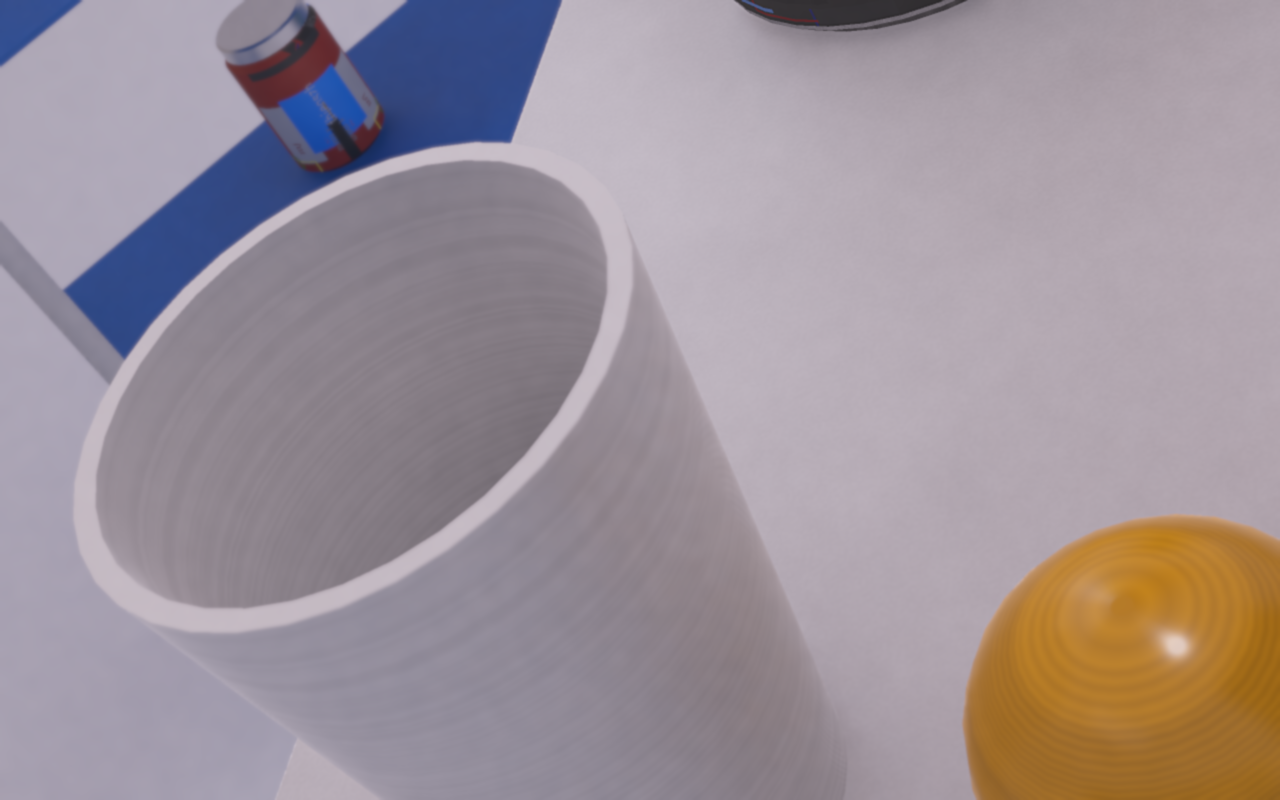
need distance the cup at (396,429) to point (1251,609)
No need to be exact. 0.12m.
Depth reading at the cup at (396,429)? No need to be exact. 0.28m.
Find which of point (235,209) and point (1277,503) lies farther from the camera. Point (235,209).
Where along the depth axis is point (1119,262), counting from the camera? No need to be exact. 0.33m.
At what distance from the camera does point (1251,609) appear? No need to be exact. 0.23m.
Point (1119,262) from point (235,209), distance? No need to be exact. 1.39m.
What depth would a depth sensor at the camera report for point (553,650)? No need to be exact. 0.23m.
Give an estimate of the distance between point (282,786) and point (260,130). No need to be exact. 1.44m.
